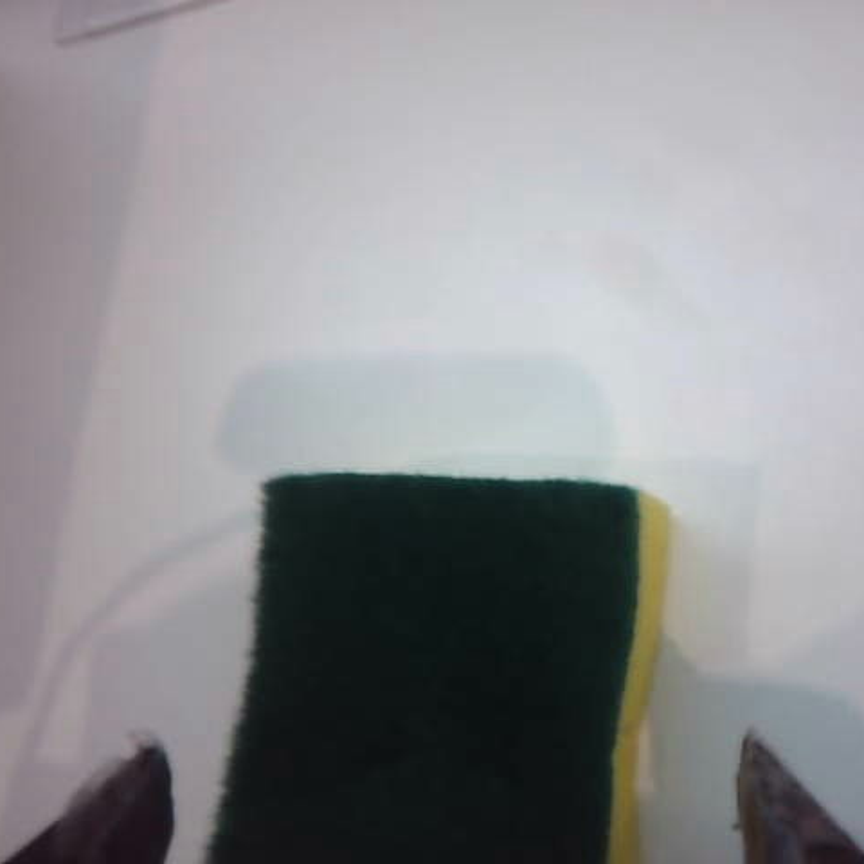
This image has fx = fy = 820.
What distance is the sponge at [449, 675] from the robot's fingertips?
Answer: 0.04 m
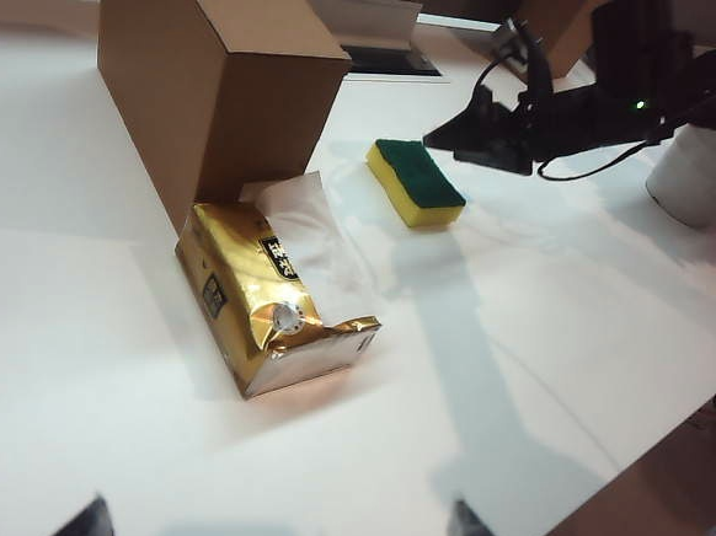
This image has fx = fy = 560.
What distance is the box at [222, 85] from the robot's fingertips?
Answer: 0.30 m
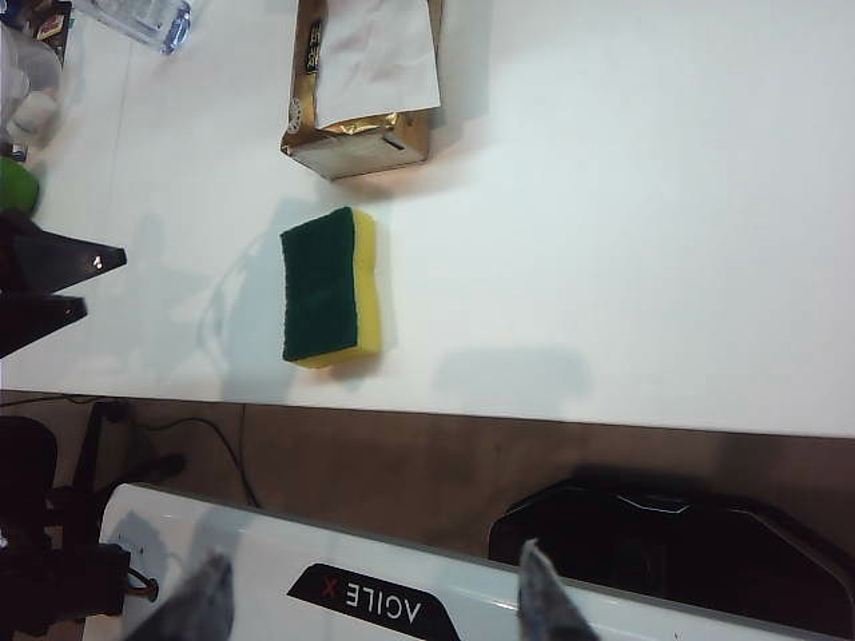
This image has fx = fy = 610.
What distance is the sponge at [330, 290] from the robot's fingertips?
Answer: 0.34 m
